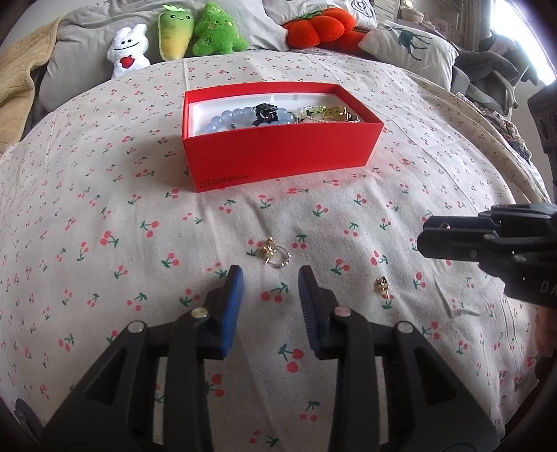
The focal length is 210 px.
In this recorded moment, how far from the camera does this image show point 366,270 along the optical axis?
134mm

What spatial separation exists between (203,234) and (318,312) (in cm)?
9.6

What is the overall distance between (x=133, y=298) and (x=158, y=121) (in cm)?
22.6

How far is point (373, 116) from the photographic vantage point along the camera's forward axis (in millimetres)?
177

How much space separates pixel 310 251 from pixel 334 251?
1.7cm

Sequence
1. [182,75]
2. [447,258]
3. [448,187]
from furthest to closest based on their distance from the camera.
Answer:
1. [182,75]
2. [448,187]
3. [447,258]

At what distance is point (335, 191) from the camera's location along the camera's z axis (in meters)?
0.177

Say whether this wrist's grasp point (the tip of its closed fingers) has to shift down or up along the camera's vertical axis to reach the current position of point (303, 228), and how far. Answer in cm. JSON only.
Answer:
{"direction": "up", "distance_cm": 2.8}

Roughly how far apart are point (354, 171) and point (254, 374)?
0.634ft

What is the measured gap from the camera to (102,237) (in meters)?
0.130

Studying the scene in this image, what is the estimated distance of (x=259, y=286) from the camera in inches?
4.96

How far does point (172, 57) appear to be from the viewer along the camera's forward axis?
15.91 inches

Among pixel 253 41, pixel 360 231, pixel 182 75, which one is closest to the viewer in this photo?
pixel 360 231

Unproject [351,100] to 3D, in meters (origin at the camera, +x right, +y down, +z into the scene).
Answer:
(0.092, -0.133, 0.201)

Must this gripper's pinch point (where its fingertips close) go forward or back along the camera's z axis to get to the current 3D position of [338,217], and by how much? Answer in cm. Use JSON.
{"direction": "forward", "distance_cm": 3.1}

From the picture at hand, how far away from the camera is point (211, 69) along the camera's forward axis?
31.5cm

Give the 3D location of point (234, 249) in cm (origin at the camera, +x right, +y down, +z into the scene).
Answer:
(-2.3, 2.0, 14.0)

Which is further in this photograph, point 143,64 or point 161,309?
point 143,64

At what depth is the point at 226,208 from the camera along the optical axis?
16.1 cm

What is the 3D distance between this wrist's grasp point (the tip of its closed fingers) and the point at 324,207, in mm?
72

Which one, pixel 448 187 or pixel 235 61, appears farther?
pixel 235 61

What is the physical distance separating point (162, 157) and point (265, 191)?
0.113 meters

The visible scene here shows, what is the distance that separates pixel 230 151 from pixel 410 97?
0.513 meters

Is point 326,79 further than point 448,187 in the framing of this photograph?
Yes

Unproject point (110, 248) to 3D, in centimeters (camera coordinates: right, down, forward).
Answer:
(-11.8, 2.2, 12.7)

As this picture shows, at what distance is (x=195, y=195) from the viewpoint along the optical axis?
170 mm

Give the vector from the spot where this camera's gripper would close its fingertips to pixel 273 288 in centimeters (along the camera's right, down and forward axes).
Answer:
(0.3, 0.7, -0.4)
